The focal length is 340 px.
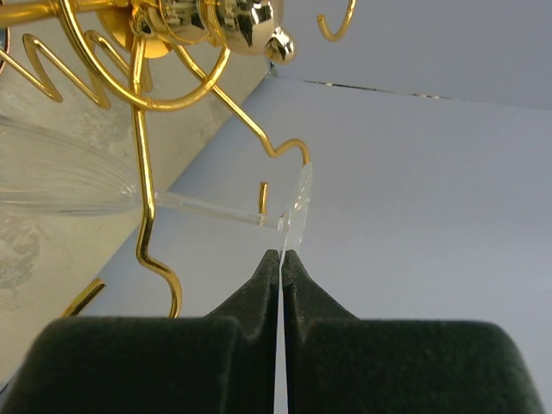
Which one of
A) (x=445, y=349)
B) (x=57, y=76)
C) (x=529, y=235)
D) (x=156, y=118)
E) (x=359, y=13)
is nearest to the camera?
(x=445, y=349)

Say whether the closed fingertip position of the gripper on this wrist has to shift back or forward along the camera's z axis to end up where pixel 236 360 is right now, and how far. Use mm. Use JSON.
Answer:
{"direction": "back", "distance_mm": 112}

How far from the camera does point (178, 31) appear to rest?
0.317 ft

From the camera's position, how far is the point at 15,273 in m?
0.362

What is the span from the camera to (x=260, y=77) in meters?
0.640

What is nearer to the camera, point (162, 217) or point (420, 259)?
point (420, 259)

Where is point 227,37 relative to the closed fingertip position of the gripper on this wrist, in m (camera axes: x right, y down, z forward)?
(-0.013, -0.061, -0.062)

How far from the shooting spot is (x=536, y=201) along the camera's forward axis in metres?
0.421

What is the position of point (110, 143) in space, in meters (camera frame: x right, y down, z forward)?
(-0.211, -0.084, 0.414)

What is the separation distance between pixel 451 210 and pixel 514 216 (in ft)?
0.236

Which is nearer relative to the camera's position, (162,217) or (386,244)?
(386,244)

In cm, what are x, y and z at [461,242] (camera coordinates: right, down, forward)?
(21.9, 3.8, 41.1)

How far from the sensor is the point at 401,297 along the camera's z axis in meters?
0.388

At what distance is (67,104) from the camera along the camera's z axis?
358 millimetres

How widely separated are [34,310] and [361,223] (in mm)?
414

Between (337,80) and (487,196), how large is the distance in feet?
1.125

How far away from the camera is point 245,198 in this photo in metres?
0.523

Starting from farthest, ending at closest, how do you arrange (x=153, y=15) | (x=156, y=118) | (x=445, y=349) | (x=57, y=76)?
1. (x=156, y=118)
2. (x=57, y=76)
3. (x=153, y=15)
4. (x=445, y=349)

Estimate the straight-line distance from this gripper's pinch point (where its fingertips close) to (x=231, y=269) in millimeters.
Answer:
319

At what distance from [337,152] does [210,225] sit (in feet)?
0.757

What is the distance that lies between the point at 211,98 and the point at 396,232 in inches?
13.76

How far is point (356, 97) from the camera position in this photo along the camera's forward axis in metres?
0.611

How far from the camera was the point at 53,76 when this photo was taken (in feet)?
1.112

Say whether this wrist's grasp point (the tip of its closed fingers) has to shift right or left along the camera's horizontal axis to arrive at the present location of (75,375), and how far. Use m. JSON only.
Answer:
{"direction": "left", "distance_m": 0.018}

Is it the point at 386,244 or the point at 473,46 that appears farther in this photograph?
the point at 473,46

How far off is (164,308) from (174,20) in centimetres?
40.7

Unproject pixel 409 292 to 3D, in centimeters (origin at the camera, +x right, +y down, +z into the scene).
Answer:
(14.7, 9.4, 39.0)
